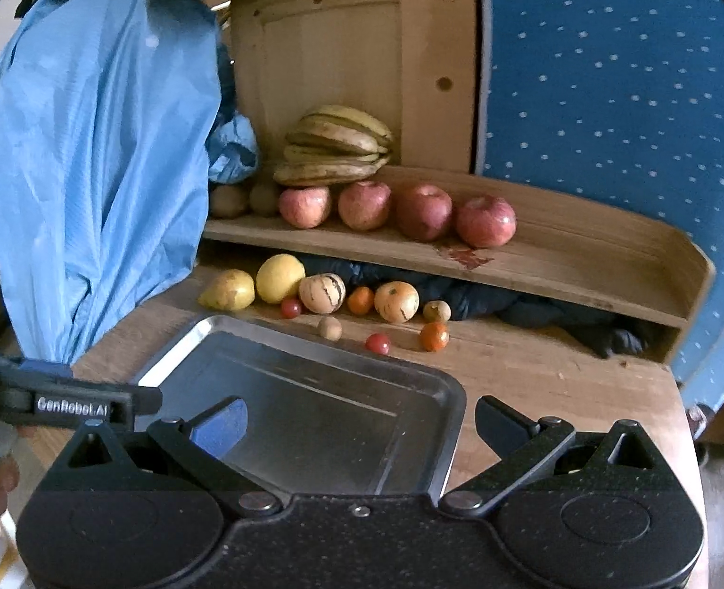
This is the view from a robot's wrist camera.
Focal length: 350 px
Input: what is distance of the yellow fruit near (x=279, y=278) to the camera
(a) 10.4 cm
(b) 20.2 cm
(c) 39.2 cm
(d) 76.0 cm
Output: c
Input: Compute the depth of the raised wooden shelf near (x=569, y=267) in camera coordinates.
(a) 12.3 cm
(b) 7.3 cm
(c) 20.8 cm
(d) 35.1 cm
Output: d
Input: Need depth of the large blue plastic bag near (x=98, y=154) from the camera.
(a) 83.1 cm
(b) 30.2 cm
(c) 137.6 cm
(d) 50.1 cm
Output: b
Input: The spot at (x=235, y=552) and the mango near (x=227, y=291): which one is nearer to the camera?
(a) the spot at (x=235, y=552)
(b) the mango near (x=227, y=291)
Output: a
Input: Please tell me the depth of the empty steel tray near (x=178, y=357) as seen from the camera.
(a) 92.0 cm
(b) 33.9 cm
(c) 55.8 cm
Output: b
Input: How far does the camera sit from the spot at (x=329, y=446)?
(a) 57.7 cm
(b) 12.0 cm
(c) 26.3 cm
Output: c
